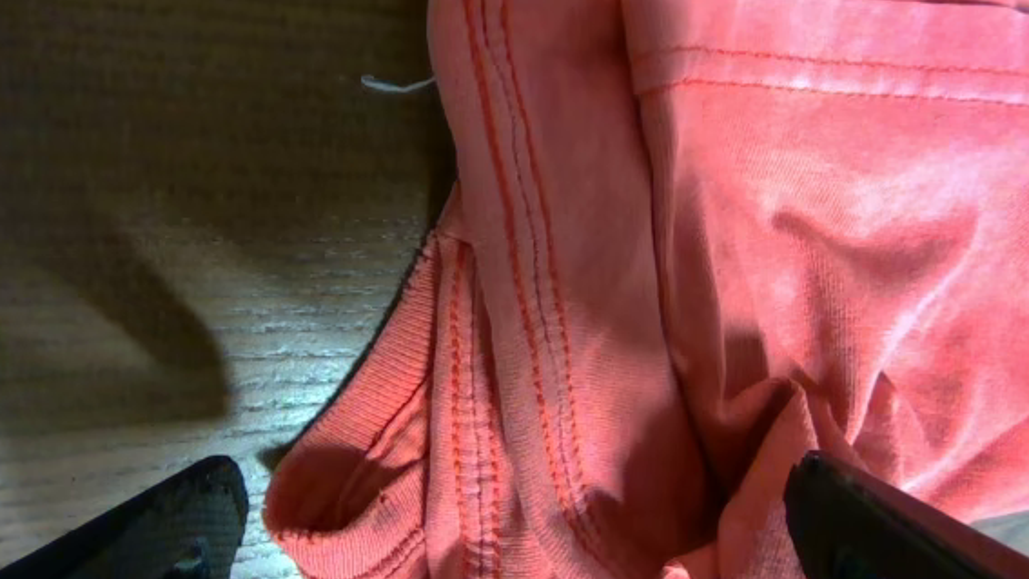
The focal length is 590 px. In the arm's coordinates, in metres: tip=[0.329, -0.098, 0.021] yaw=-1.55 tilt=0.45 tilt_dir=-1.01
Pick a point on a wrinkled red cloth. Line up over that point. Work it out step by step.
Wrinkled red cloth: pixel (754, 269)
Going straight down, the gripper lands at: (476, 434)
Offset right in the picture: about 0.057 m
Offset up in the picture: about 0.029 m
Picture right, in the arm's axes = (cos(yaw), sin(yaw)) = (cos(-1.55), sin(-1.55)) = (0.021, -1.000)
Picture up, in the arm's axes = (-sin(yaw), cos(yaw)) = (1.000, 0.021)
Move = offset right * picture right + offset up * picture up = 0.057 * (0.021, -1.000) + 0.029 * (1.000, 0.021) = (0.030, -0.056) m
New position = tip + move = (0.329, -0.098) + (0.030, -0.056) = (0.359, -0.154) m
Distance to move = sqrt(0.030^2 + (-0.056)^2) = 0.064 m
Lined up before the move (within 0.02 m)? 0.064 >= 0.02, so no
